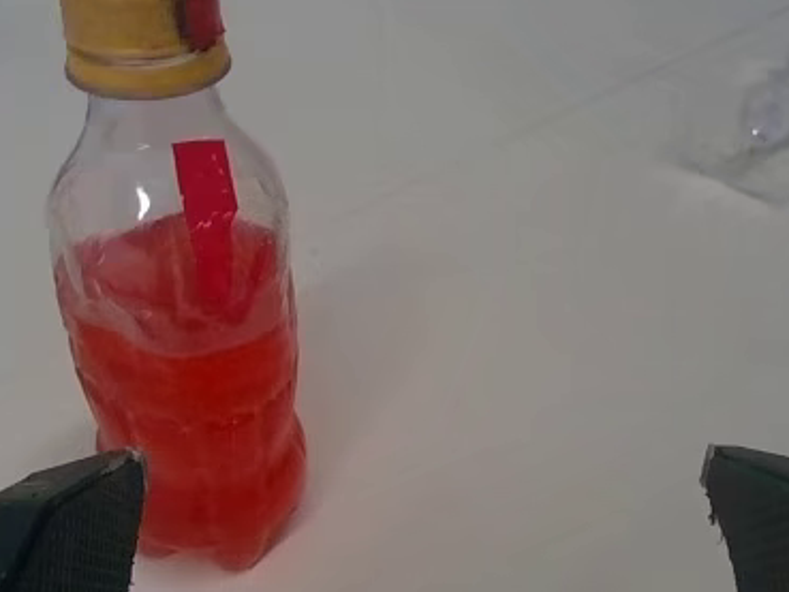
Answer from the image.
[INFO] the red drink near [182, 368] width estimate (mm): 53
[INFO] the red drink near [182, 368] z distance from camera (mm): 196
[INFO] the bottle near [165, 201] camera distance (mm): 176
